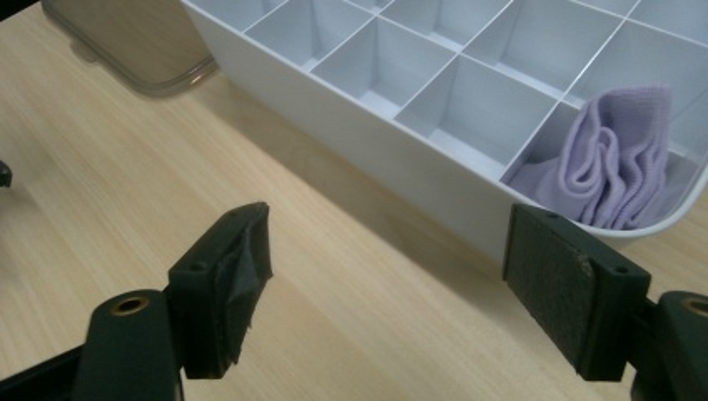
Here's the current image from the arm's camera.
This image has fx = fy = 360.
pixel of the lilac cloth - (611, 167)
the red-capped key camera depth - Not in view
